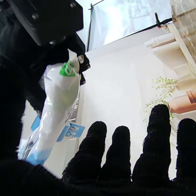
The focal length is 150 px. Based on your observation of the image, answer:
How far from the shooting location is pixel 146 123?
67.3 cm

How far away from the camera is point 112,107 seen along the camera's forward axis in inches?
32.72

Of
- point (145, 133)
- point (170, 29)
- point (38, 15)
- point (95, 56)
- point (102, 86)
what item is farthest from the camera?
point (95, 56)

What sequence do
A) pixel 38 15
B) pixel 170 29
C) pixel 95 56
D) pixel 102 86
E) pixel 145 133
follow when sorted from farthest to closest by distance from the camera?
pixel 95 56 > pixel 102 86 > pixel 170 29 > pixel 145 133 > pixel 38 15

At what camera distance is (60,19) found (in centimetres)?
10.4

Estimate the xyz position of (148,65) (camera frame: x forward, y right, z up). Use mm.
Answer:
(870, 298, 194)

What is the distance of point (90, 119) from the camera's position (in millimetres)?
862

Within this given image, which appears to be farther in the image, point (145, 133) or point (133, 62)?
point (133, 62)

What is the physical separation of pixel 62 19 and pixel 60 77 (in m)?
0.047

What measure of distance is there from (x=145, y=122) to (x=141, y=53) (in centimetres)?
49.9

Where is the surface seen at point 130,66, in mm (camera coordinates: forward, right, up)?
(944, 207, 202)

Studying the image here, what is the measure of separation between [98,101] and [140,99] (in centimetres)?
26.0

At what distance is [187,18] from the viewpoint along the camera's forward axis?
50.2 centimetres

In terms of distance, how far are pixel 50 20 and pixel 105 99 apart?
0.795m

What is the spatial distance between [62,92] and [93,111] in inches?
29.76

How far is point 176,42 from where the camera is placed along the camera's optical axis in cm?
81.2

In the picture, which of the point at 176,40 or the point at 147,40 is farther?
the point at 147,40

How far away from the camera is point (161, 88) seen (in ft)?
2.412

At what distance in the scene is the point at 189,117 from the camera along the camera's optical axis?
1.937 ft

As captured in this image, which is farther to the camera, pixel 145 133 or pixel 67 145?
pixel 67 145

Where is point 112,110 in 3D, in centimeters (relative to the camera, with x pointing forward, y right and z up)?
(81.6, 8.2, -7.1)

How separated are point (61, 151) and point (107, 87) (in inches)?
18.18

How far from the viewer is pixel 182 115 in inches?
24.05
